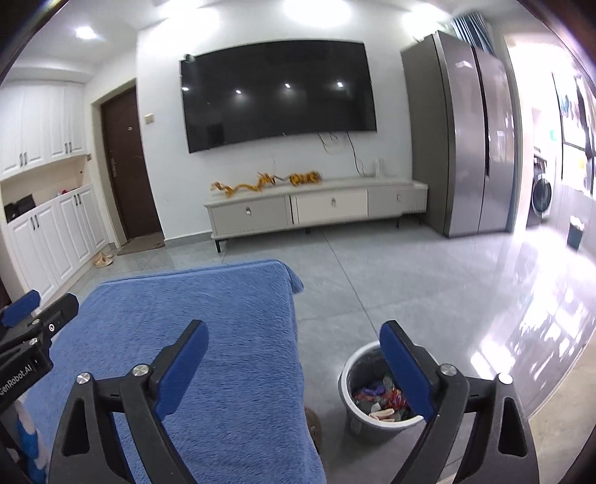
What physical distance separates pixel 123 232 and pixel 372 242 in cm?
293.0

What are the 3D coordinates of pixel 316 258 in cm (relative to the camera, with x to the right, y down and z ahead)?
(14.4, -0.3, 149.4)

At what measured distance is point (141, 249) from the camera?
207.6cm

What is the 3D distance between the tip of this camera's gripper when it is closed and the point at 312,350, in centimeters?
78.8

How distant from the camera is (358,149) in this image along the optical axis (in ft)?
5.654

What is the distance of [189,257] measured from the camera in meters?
1.729

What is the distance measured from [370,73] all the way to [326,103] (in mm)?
562

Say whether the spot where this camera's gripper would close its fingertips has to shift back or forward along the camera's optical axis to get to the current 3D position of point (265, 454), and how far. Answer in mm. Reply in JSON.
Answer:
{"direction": "forward", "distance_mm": 47}

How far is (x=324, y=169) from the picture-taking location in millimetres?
1780

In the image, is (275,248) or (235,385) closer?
(235,385)

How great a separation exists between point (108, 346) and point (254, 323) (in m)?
0.309

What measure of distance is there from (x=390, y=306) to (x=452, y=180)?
1.104 meters

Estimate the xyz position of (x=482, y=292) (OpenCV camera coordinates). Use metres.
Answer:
(1.053, 0.185, 0.957)

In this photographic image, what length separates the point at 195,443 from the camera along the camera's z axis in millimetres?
183

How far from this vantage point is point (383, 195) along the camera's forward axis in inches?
64.77

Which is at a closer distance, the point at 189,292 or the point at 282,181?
the point at 189,292

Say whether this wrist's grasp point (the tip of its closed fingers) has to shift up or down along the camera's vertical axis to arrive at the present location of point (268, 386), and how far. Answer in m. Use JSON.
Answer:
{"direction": "down", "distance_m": 0.125}

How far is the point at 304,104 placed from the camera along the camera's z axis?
1469 mm

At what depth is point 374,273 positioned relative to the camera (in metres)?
1.276

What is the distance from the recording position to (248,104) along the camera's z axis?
56.17 inches

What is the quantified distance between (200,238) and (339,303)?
4.709 feet

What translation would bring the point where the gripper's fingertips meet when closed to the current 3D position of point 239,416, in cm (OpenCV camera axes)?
(-6.7, 15.0, 9.3)

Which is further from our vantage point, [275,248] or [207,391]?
[275,248]

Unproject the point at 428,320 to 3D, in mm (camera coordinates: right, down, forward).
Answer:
(604, 275, 884)

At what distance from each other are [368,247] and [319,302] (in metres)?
0.674

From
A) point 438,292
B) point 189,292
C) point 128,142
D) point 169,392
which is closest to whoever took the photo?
point 169,392

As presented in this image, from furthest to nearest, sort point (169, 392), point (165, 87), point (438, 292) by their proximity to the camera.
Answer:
point (165, 87)
point (438, 292)
point (169, 392)
